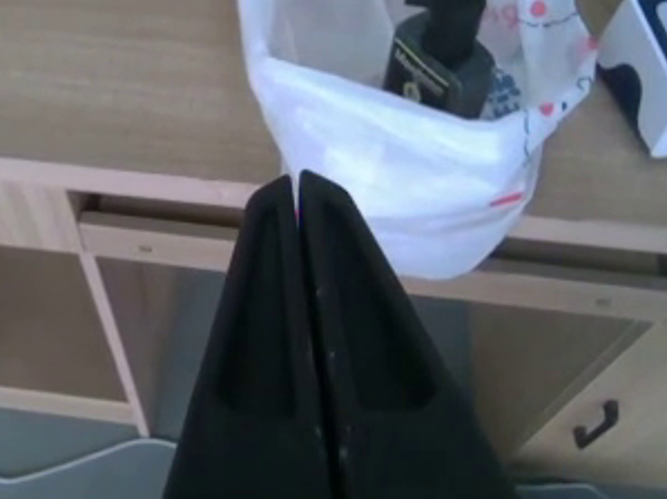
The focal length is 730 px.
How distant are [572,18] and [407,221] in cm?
21.7

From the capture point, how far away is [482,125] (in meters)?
0.43

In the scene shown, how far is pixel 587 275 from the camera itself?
64.3 cm

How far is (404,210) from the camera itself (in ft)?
1.52

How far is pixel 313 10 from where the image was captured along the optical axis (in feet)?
2.00

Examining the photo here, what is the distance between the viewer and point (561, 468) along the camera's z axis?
105.4 centimetres

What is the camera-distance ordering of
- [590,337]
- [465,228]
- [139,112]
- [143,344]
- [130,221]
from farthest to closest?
1. [143,344]
2. [590,337]
3. [130,221]
4. [139,112]
5. [465,228]

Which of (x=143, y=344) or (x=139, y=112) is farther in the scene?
(x=143, y=344)

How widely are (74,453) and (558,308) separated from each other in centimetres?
77.4

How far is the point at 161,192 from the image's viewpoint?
0.53 metres

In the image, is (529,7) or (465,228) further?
(529,7)

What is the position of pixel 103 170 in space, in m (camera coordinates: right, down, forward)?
(-0.161, -0.055, 0.509)

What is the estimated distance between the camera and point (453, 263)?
510 mm

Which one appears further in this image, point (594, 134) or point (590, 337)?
point (590, 337)

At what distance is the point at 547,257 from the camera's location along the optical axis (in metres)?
0.65

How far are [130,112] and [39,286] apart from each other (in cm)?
65.7

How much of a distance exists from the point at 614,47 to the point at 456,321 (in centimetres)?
73.1

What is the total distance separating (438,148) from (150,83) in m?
0.24

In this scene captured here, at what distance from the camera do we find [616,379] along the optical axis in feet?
2.60

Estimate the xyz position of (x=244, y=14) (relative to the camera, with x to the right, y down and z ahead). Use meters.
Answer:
(-0.062, -0.163, 0.513)

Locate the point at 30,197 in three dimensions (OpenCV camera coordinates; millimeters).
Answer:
(-239, -41, 565)

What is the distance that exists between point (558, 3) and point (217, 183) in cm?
28.4

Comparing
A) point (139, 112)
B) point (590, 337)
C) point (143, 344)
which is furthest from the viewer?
point (143, 344)
